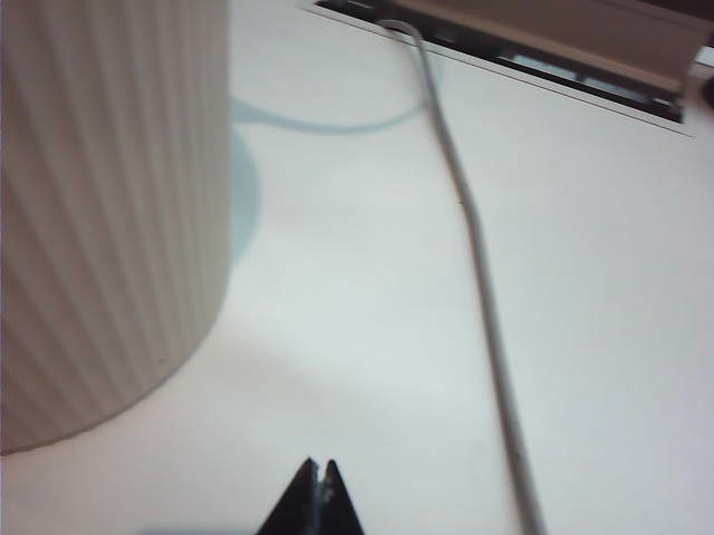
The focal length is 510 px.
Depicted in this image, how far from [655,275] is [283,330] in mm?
244

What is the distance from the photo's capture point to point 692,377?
0.29 meters

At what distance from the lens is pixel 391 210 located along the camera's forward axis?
0.34 meters

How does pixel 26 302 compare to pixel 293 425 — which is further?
pixel 293 425

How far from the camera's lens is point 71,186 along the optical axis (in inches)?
5.26

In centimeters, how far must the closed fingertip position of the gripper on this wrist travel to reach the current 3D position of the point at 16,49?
10.1

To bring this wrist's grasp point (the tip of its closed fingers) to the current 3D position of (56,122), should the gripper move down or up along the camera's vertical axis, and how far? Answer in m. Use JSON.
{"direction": "up", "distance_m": 0.071}

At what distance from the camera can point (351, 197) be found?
346 millimetres

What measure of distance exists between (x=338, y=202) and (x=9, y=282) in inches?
8.74

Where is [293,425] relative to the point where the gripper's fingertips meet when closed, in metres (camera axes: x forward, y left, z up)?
(0.145, 0.024, -0.038)

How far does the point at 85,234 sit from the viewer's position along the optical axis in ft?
0.49

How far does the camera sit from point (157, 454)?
0.738ft

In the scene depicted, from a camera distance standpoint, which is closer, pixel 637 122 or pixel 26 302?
pixel 26 302

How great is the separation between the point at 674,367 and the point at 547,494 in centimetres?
11.7

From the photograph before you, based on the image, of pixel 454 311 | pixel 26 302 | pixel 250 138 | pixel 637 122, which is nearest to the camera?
pixel 26 302

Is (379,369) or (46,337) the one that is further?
(379,369)

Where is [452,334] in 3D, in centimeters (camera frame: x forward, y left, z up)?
(28.5, -5.0, -3.9)

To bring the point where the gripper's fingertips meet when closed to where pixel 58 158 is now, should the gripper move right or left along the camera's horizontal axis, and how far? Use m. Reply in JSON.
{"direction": "left", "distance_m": 0.066}

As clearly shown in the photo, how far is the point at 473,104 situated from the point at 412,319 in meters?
0.24

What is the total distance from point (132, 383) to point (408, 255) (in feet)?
0.56

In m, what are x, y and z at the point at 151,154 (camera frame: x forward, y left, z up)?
(0.151, 0.063, 0.033)

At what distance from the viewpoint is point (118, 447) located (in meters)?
0.23

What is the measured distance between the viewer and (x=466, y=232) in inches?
13.37

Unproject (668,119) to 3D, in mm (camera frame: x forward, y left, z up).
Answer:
(464, -278, 133)

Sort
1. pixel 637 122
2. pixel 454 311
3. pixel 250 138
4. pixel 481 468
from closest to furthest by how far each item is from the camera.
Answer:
pixel 481 468 → pixel 454 311 → pixel 250 138 → pixel 637 122

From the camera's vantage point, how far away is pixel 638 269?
1.105 feet

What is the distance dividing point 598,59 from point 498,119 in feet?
0.58
